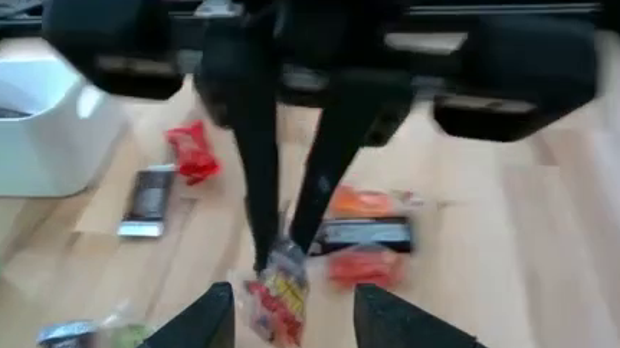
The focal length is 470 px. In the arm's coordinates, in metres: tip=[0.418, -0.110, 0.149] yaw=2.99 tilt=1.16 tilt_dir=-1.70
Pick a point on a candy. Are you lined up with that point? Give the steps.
Candy: pixel (279, 301)
Where the gripper would land if lowered vertically: below the picture
Error right in the picture ≈ -0.004 m
Error up in the picture ≈ 0.025 m
Picture right, in the arm's axes = (cos(yaw), sin(yaw)) = (cos(2.99), sin(2.99)) = (-0.989, 0.151)
Picture up, in the arm's axes = (-sin(yaw), cos(yaw)) = (-0.151, -0.989)
Move = error right · picture right + error up · picture up = -0.004 · (-0.989, 0.151) + 0.025 · (-0.151, -0.989) = (0.000, -0.025) m
Goal = tip + move = (0.418, -0.110) + (0.000, -0.025) = (0.418, -0.135) m
Distance to move = √(0.000² + (-0.025)²) = 0.025 m
Lined up (within 0.02 m)? 0.025 ≥ 0.02, so no
